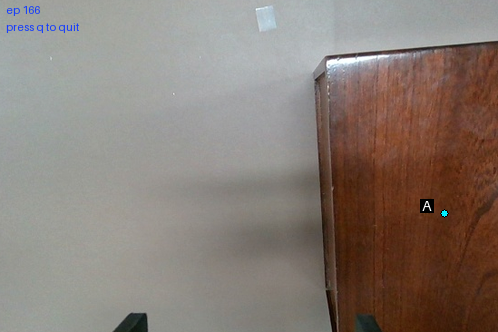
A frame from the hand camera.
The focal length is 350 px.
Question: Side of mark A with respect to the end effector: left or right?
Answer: Right.

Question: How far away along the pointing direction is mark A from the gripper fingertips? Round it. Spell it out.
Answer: Sixteen centimetres.

